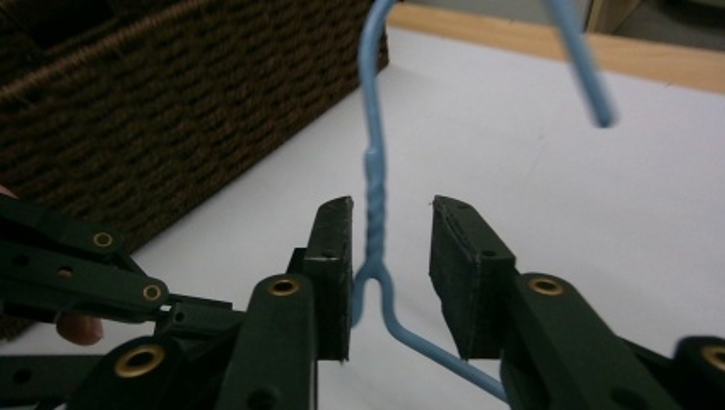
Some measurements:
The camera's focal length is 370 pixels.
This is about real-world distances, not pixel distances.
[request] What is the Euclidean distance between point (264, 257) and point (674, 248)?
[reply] 0.23 m
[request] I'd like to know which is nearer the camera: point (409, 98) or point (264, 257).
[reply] point (264, 257)
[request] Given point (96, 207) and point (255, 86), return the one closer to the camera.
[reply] point (96, 207)
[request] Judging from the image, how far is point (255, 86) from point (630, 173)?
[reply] 0.26 m
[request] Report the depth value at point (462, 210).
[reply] 0.09 m
